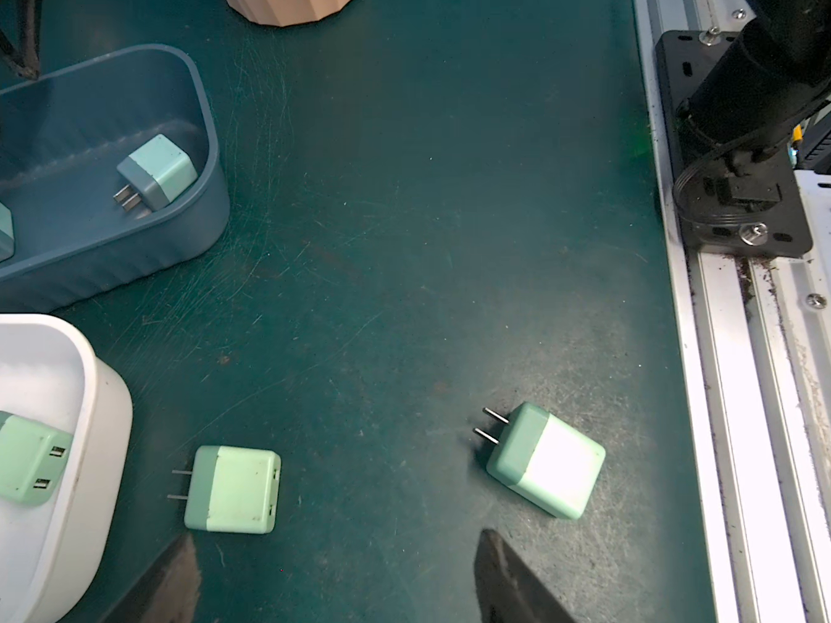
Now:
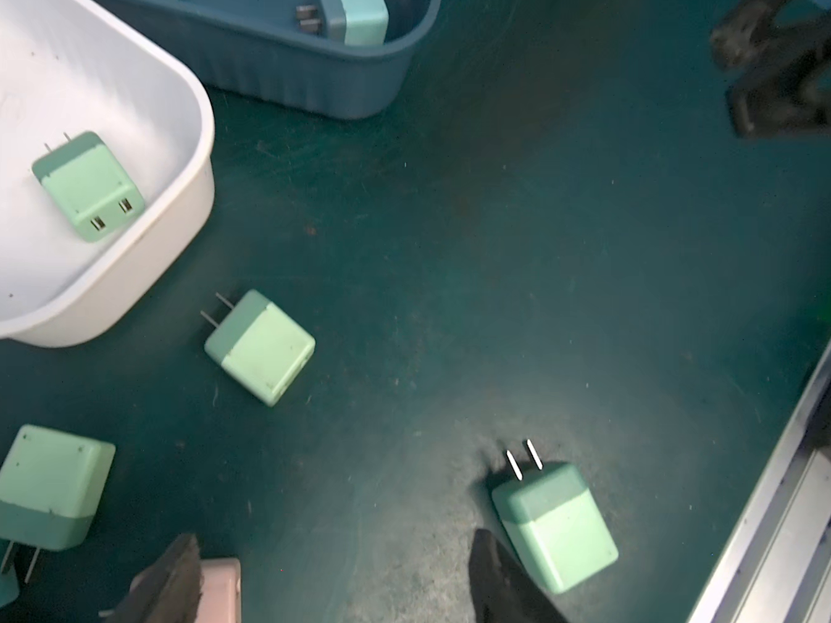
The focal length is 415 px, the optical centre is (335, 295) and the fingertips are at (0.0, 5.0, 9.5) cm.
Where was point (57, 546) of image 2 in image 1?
out of view
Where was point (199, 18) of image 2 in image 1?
[35, 267]
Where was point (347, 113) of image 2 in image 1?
[200, 248]
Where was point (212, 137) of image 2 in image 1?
[92, 353]
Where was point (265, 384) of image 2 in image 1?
[252, 519]
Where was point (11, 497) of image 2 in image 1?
out of view
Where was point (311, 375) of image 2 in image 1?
[290, 478]
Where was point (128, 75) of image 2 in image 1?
[2, 344]
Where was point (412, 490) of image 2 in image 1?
[425, 515]
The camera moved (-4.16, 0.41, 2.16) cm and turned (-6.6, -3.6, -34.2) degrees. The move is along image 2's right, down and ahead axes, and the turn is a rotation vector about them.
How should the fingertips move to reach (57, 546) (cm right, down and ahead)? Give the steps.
In image 1: out of view, so can't triangulate
Depth ~ 18.0 cm
Right of the camera ~ -12.1 cm
Down from the camera ~ 10.1 cm
From the fingertips = (right, down, depth) - fingertips = (-12.1, 10.1, 18.0) - (0.0, 5.0, 9.5) = (-12.1, 5.1, 8.5) cm
Would the fingertips close on that exact spot? no
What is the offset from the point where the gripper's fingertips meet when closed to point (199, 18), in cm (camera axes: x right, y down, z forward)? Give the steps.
In image 1: (35, 267)
Lens distortion: small
With the camera's turn undone = (35, 267) rotated by (6.6, 3.6, 34.2) degrees = (142, 66)
Parallax in x = 142 - 199 = -57 px
Pixels from centre = 142 - 335 = -193 px
Depth = (focal length * move right - pixels from centre * move ahead) / parallax = (415 * (-4.16) - (-193) * 2.16) / (-57) = (-1726.4 - (-416.88)) / (-57) = -1309.52 / (-57) = 23.0 cm
Right of the camera ~ -7.6 cm
Down from the camera ~ -14.5 cm
From the fingertips = (right, down, depth) - fingertips = (-7.6, -14.5, 23.0) - (0.0, 5.0, 9.5) = (-7.6, -19.5, 13.5) cm
Would the fingertips close on that exact spot? no
